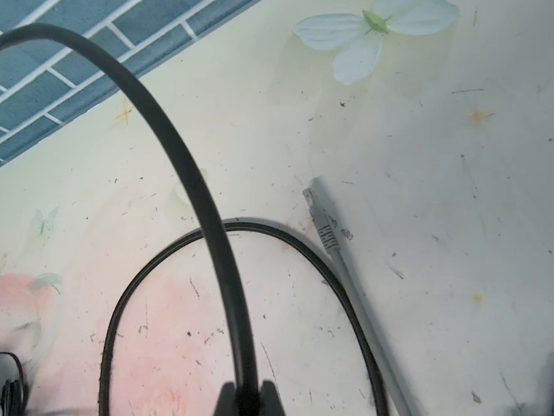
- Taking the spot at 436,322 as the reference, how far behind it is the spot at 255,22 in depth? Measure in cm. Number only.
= 12.0
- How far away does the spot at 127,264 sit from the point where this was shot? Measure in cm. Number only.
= 28.0
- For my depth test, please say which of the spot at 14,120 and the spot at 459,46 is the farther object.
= spot at 14,120
